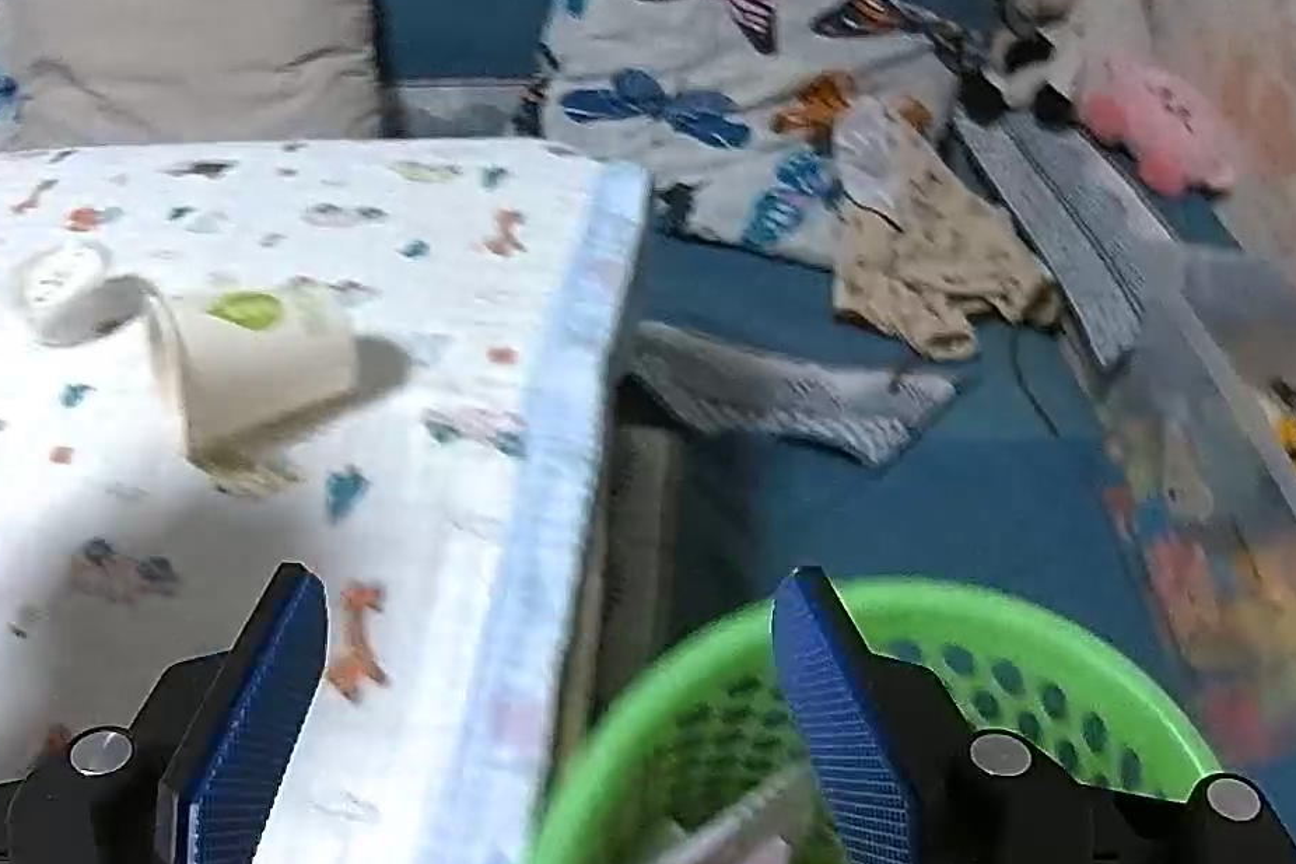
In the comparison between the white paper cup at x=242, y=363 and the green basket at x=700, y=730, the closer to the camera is the green basket.
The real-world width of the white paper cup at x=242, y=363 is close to 2.4 inches.
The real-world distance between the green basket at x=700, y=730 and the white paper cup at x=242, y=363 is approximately 9.1 inches.
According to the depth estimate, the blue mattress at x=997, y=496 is 29.0 inches from the camera.
